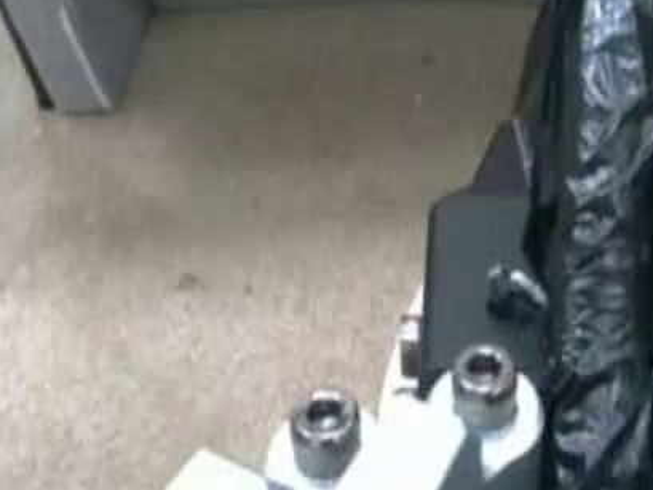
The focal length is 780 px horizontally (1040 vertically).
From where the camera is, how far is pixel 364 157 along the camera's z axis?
23.92 inches

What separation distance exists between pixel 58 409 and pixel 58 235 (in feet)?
0.419

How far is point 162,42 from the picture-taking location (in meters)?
0.742

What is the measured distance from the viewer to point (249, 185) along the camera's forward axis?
619 millimetres

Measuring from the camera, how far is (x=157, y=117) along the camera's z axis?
2.253 feet

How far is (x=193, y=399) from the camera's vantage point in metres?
0.522

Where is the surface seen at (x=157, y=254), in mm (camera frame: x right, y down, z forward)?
(-121, 4, 599)

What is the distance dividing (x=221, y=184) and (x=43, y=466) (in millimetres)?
197

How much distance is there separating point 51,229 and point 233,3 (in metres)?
0.225

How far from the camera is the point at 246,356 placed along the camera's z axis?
1.743 ft

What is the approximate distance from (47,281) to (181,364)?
0.441 feet

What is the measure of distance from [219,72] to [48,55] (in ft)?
0.446

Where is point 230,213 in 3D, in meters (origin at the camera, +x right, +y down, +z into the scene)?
(-0.069, -0.019, 0.606)

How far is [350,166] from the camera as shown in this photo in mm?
607

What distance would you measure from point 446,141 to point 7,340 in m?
0.332

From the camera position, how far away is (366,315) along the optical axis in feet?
1.731

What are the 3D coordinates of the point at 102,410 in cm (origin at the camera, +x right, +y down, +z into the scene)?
(-14.0, 7.9, 53.4)

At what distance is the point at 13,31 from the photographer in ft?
2.212
